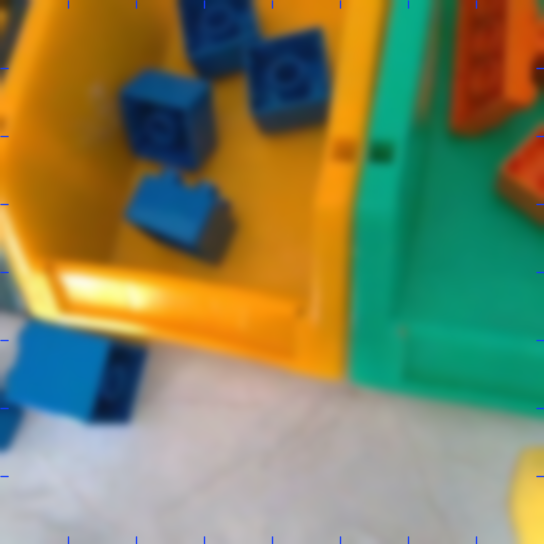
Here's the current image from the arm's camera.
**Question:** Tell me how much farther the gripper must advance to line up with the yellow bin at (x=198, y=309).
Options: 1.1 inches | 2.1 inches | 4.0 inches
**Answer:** 4.0 inches

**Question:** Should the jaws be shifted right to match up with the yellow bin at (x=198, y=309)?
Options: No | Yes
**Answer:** No

